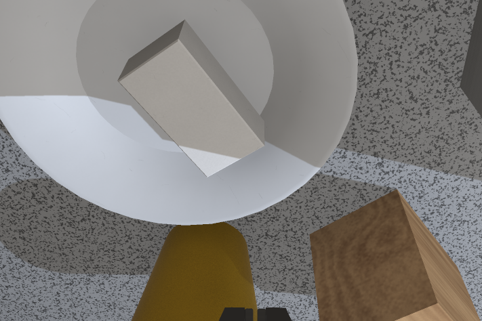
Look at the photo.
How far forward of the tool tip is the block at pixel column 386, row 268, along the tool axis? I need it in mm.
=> about 91 mm
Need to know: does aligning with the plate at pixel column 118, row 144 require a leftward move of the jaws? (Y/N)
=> Y
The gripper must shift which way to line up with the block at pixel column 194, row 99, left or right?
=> left
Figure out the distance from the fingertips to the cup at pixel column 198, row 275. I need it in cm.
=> about 13.2 cm
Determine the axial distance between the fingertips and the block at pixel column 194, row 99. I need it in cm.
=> about 11.2 cm
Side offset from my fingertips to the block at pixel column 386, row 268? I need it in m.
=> right 0.064 m
